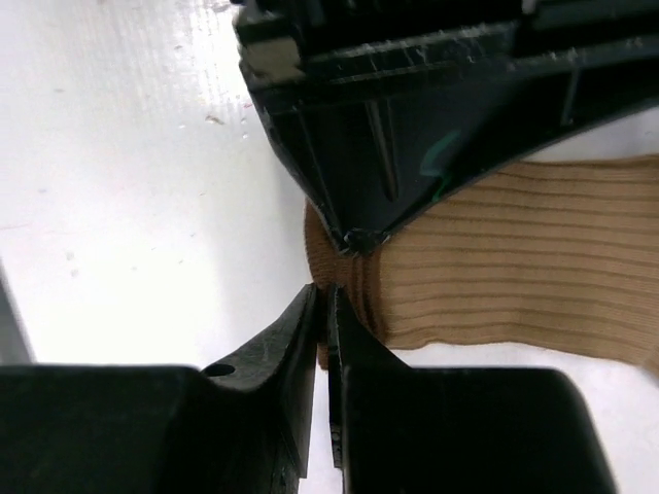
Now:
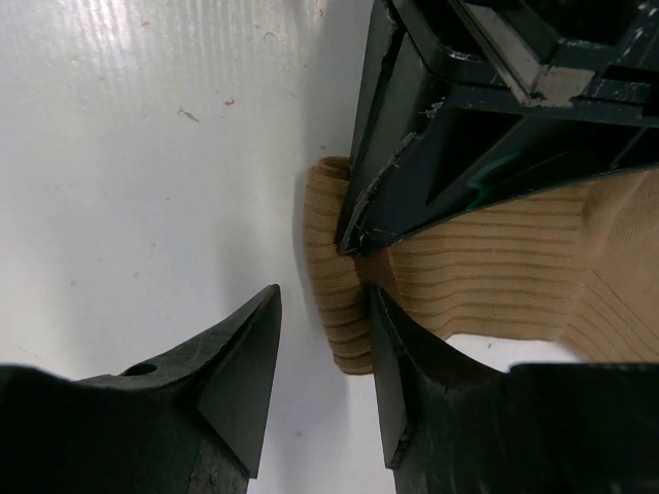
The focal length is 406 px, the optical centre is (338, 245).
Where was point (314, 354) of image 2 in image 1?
hidden
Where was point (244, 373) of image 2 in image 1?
on the gripper
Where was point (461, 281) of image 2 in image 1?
[496, 271]
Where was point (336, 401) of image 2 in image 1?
hidden
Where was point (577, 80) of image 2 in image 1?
moved
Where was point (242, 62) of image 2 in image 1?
hidden
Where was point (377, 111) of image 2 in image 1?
moved
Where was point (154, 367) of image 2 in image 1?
on the gripper
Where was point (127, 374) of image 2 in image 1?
on the gripper
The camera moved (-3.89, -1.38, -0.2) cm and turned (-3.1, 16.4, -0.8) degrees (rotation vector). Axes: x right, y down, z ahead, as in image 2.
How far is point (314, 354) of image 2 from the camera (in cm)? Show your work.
Same point in image 1: hidden, so can't triangulate
Depth ≈ 17.8 cm
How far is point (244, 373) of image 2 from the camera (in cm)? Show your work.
Same point in image 1: it moves with the camera, so can't triangulate
Depth ≈ 9.7 cm
